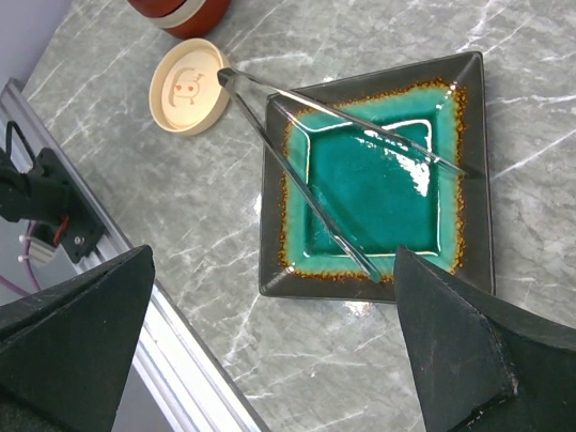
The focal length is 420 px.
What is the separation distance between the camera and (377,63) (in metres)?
0.406

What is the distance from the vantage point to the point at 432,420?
11.1 centimetres

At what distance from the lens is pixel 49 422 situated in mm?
87

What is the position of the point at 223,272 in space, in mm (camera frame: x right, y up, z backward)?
(-70, -61, -461)

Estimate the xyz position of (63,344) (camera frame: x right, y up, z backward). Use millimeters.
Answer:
(-49, -28, -91)

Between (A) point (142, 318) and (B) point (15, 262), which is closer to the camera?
(A) point (142, 318)

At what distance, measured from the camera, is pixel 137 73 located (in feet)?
1.878

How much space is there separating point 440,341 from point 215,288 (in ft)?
1.254

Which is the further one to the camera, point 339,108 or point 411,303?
point 339,108

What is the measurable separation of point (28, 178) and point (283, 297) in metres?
0.378

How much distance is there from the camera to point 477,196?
1.074ft

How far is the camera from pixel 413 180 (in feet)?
1.195

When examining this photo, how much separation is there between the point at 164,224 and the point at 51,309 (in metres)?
0.436

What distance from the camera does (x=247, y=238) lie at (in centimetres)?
45.2

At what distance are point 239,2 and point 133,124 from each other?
21.2 cm

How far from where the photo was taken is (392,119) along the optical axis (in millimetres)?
377

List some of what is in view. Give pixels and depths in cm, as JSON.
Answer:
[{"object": "teal dish", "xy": [470, 111], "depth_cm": 33.6}, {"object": "cream lid", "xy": [189, 86], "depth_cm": 51.3}]

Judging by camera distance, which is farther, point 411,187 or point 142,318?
point 411,187
